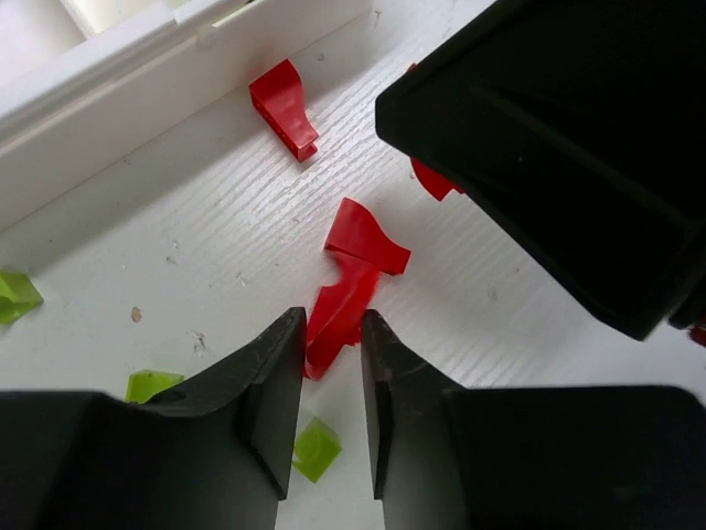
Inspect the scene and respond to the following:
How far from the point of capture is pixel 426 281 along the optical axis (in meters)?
0.180

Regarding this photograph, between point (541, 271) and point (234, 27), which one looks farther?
point (541, 271)

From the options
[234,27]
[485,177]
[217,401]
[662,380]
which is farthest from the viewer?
[662,380]

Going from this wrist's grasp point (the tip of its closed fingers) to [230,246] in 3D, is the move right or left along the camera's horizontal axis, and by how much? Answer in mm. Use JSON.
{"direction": "left", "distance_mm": 44}

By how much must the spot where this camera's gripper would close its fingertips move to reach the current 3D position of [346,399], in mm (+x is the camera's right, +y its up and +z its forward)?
(2, -35, 23)

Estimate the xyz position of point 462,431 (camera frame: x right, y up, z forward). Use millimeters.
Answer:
(9, -13, 35)

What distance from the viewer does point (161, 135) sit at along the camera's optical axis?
17.3 cm

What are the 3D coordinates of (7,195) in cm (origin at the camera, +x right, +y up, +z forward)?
(-11.7, 2.5, 14.3)

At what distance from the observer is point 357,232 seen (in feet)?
0.562

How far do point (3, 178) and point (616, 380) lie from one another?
0.789ft

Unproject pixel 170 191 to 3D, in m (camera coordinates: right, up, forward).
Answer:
(-0.074, 0.032, 0.171)

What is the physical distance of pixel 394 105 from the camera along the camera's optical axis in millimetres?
105

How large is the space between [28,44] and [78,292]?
0.320ft

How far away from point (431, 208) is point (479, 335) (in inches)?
2.23

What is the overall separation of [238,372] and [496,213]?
2.53 inches

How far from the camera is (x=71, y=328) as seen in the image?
0.537ft

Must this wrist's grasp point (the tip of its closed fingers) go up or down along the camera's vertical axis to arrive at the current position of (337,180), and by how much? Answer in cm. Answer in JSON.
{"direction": "up", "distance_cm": 5.4}

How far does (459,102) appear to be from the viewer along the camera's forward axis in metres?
0.090

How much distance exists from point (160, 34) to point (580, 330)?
188 mm

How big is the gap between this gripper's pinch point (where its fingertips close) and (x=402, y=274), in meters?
0.041

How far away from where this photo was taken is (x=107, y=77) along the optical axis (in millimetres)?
119

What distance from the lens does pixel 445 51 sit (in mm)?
86

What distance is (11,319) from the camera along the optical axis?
160 mm

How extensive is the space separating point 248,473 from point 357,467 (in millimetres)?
111

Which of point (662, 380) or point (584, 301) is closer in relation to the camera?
point (584, 301)

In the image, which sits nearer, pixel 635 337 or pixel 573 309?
pixel 635 337

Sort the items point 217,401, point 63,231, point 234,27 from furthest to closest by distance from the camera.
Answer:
point 63,231 → point 234,27 → point 217,401
